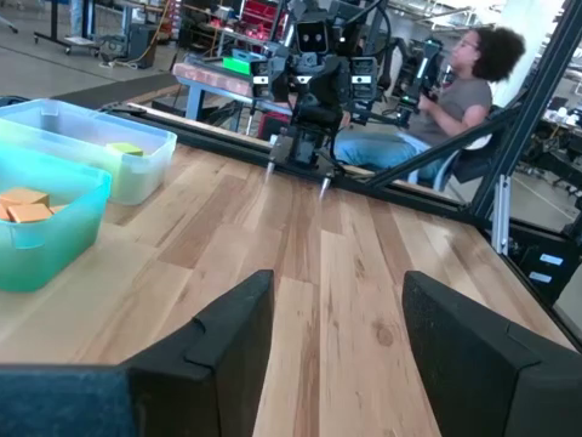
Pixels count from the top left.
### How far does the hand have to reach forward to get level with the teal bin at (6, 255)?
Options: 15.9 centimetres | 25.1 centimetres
15.9 centimetres

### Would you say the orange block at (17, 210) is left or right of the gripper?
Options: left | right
left

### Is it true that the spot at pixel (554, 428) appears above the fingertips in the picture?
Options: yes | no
no

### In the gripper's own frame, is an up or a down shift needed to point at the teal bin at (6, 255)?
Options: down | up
down

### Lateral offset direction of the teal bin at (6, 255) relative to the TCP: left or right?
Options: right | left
left

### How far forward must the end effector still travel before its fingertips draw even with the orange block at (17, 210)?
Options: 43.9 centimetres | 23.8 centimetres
23.8 centimetres

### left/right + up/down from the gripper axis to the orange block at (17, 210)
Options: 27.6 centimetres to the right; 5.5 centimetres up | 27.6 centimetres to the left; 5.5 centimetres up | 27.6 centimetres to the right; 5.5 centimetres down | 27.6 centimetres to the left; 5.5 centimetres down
27.6 centimetres to the left; 5.5 centimetres down

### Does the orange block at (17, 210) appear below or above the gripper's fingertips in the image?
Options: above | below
above

